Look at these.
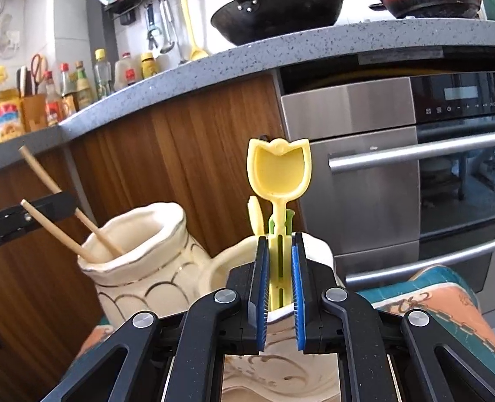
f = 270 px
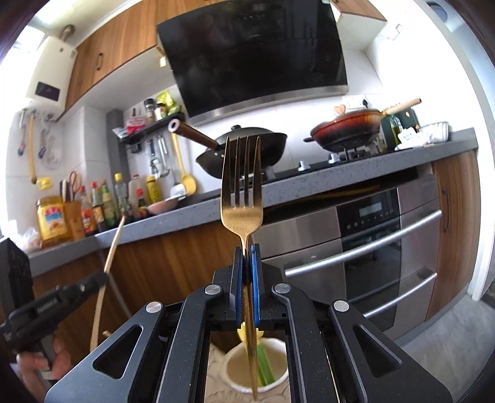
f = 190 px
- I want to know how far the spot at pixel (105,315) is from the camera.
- 378 millimetres
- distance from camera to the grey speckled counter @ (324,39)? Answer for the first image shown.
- 293 millimetres
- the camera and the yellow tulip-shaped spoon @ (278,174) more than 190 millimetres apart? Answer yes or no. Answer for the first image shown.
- no
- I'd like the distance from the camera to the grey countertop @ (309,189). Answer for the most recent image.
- 368 millimetres
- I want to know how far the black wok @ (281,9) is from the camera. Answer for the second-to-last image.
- 462 millimetres
